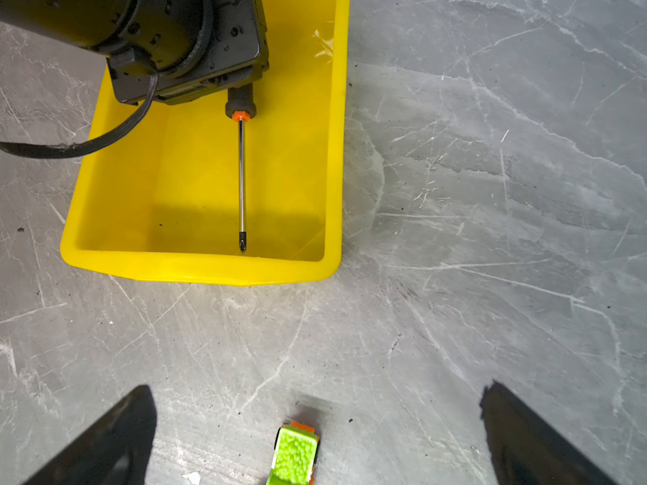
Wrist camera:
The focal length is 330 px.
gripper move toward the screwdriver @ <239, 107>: left by 0.064 m; up by 0.045 m; forward by 0.196 m
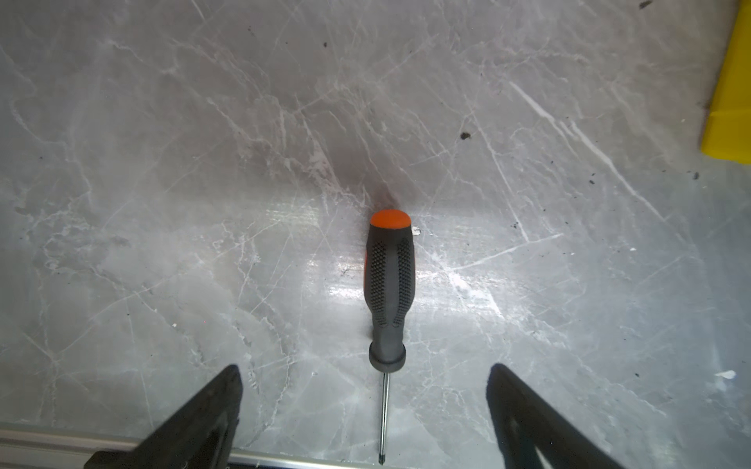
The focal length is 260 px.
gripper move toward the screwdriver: right by 0.010 m; up by 0.018 m; forward by 0.057 m
